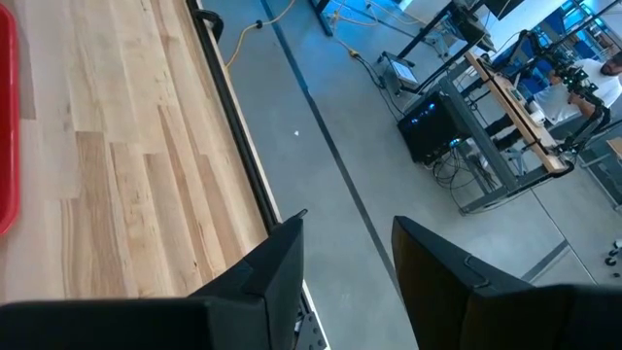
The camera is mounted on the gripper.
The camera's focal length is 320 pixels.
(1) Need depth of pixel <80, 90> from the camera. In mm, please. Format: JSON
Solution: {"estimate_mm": 524}
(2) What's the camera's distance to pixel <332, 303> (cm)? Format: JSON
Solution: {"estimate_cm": 168.2}
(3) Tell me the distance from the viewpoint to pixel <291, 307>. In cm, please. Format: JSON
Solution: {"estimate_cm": 8.2}
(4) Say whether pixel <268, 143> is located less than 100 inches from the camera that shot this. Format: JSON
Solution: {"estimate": true}
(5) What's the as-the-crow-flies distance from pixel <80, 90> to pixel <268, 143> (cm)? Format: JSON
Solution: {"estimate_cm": 153.1}
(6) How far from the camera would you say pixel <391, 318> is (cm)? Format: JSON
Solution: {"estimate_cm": 186.4}
